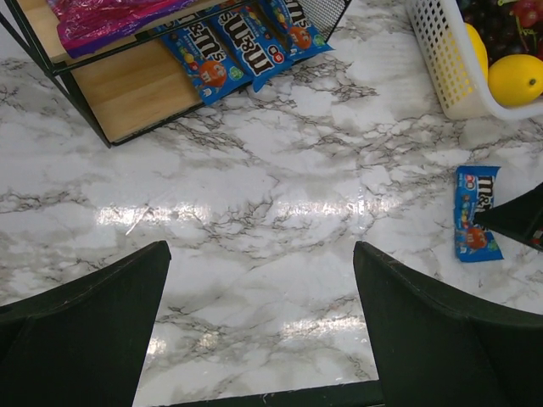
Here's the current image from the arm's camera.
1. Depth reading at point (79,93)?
It's 35 centimeters away.
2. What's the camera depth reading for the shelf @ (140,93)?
Roughly 38 centimeters.
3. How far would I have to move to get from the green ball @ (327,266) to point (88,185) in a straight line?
The camera can't see the green ball from here.
